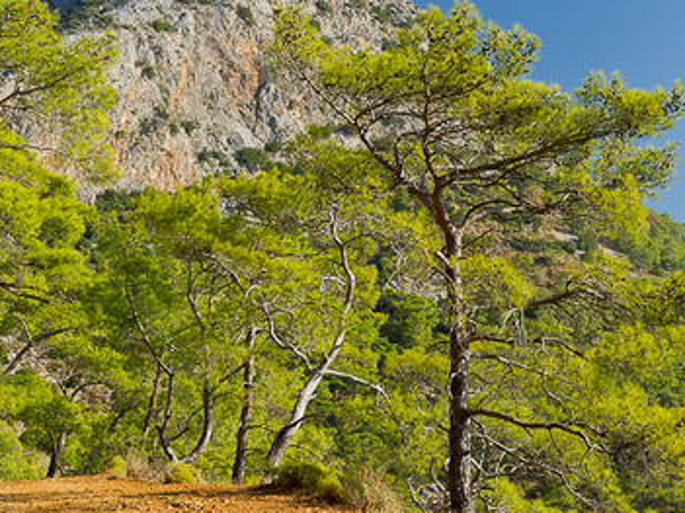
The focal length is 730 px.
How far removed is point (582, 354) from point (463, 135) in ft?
11.0

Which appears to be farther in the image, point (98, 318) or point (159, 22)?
point (159, 22)

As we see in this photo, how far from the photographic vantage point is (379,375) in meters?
17.2

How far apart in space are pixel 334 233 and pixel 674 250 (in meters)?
51.2

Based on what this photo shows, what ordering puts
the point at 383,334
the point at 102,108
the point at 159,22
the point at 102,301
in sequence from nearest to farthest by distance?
the point at 102,108 → the point at 102,301 → the point at 383,334 → the point at 159,22

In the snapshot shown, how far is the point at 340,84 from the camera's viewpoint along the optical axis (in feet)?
30.4

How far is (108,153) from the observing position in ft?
51.5

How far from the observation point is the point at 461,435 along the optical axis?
30.3 feet

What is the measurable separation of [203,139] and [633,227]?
77817 millimetres

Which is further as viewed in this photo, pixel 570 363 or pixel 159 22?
pixel 159 22

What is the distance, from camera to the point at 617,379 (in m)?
8.95

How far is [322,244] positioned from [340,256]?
65.6 inches

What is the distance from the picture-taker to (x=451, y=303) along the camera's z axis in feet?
31.6

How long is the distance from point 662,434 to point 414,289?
3.74 meters

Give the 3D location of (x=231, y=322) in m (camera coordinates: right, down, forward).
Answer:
(-2.32, 1.46, 18.09)

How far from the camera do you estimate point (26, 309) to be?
60.2ft

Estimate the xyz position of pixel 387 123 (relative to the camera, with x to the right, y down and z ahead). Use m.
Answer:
(0.68, -1.80, 9.76)

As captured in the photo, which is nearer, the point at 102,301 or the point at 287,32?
the point at 287,32

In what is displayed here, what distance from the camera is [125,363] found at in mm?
20269

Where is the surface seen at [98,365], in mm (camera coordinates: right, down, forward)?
(-6179, 2814, 21969)

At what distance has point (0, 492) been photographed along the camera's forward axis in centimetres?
1255

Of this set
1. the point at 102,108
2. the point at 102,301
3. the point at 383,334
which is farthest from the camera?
the point at 383,334

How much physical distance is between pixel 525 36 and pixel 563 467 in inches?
236
